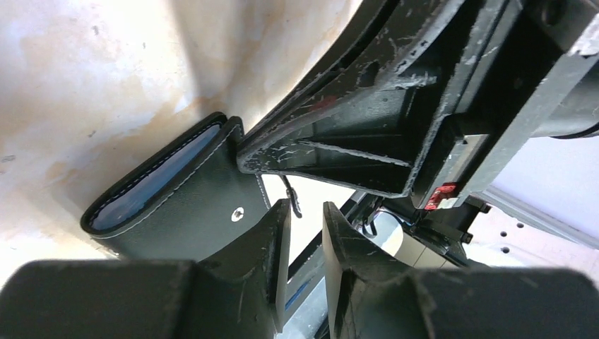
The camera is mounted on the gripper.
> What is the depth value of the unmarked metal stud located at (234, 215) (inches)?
about 6.6in
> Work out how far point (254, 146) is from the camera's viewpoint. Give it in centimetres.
about 13.6cm
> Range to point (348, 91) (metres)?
about 0.103m
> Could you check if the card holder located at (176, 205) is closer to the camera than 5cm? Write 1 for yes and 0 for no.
0
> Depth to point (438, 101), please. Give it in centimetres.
about 9.7cm
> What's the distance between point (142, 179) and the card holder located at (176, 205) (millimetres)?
about 17mm
